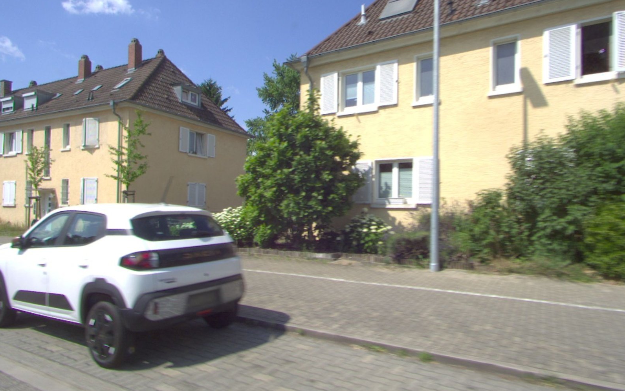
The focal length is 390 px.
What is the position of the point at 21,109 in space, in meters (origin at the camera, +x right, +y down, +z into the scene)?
(-19.02, -5.38, 26.15)

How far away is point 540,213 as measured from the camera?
7907mm

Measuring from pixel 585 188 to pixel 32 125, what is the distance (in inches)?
1075

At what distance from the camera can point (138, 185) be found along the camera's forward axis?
19.5 m

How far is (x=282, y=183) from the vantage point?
1023 cm

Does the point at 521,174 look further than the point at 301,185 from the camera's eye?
No

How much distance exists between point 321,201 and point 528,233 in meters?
5.82

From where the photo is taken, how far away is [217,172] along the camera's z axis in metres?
24.3

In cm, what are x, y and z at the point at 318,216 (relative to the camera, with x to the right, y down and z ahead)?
(18, 55, 1027)

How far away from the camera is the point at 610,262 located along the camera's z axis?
6.57 meters

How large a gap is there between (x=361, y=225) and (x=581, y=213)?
5.55 metres

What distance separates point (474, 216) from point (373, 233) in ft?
10.0

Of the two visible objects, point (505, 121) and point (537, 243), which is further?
point (505, 121)

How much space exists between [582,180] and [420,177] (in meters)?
3.99

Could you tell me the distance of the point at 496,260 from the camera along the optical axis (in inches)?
318

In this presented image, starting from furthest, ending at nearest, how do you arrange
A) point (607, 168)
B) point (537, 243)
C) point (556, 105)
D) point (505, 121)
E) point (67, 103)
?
point (67, 103), point (505, 121), point (556, 105), point (537, 243), point (607, 168)

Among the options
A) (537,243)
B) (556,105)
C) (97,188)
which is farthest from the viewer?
(97,188)

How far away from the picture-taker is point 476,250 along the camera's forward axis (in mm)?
8289

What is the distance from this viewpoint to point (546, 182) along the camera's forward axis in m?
7.84

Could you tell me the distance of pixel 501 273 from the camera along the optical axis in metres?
7.60

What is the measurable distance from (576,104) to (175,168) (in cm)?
1858

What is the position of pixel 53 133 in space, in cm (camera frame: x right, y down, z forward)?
(-1441, -331, 2222)

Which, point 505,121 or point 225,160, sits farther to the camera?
point 225,160
